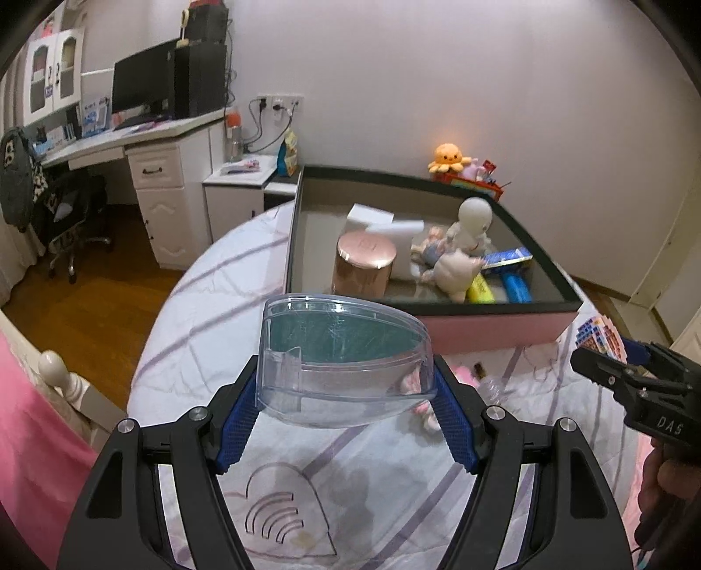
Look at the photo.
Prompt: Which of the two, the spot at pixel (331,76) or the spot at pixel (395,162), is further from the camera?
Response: The spot at pixel (395,162).

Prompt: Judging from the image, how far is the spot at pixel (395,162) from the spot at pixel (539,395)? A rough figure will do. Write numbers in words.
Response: One thousand three hundred fifty-two millimetres.

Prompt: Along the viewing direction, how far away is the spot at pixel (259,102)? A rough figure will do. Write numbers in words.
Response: One thousand ninety-three millimetres.

